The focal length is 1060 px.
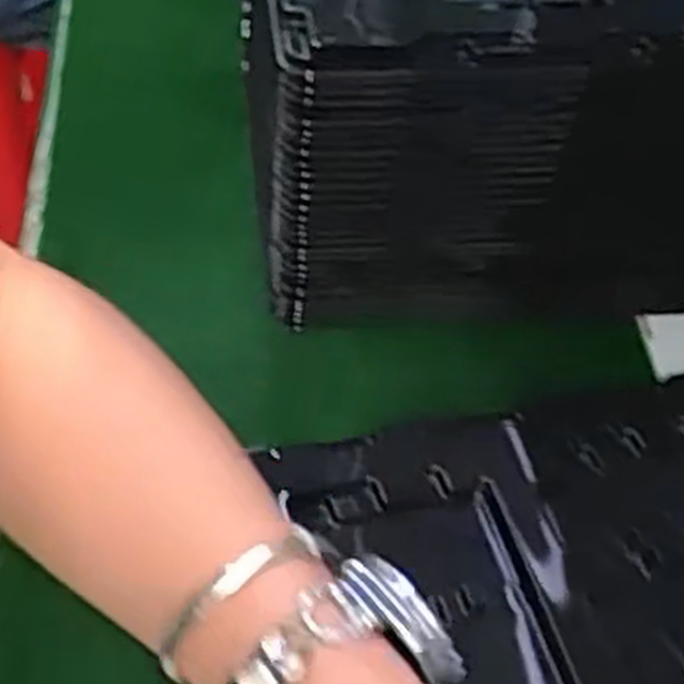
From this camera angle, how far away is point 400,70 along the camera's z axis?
0.397 m

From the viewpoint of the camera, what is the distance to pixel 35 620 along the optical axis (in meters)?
0.385

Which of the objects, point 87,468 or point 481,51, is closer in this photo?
point 87,468

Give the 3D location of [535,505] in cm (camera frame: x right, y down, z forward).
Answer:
(8.0, 6.7, 43.3)

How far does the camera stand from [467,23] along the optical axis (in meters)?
0.402

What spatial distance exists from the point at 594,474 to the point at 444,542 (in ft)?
0.253

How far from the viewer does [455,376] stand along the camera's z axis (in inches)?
20.80

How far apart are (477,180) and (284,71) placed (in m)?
0.096

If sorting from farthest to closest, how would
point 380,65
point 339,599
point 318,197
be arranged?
1. point 318,197
2. point 380,65
3. point 339,599

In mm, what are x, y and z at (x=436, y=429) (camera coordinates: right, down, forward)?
(40, 37, 441)

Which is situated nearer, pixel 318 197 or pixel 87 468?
pixel 87 468

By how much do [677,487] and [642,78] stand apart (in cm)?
16.9

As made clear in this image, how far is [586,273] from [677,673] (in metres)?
0.191

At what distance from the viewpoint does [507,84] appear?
0.413m

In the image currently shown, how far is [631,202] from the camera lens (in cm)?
47.3

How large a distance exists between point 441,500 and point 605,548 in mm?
68

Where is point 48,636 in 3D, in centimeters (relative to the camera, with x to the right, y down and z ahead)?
(-10.7, 10.8, 38.3)

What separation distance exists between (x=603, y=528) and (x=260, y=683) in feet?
0.664

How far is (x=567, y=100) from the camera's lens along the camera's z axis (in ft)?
1.399

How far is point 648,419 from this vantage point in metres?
0.461

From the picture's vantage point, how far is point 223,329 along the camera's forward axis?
54.2 cm

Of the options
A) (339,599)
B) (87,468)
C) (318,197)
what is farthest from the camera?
(318,197)

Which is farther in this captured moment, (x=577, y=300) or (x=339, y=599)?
(x=577, y=300)
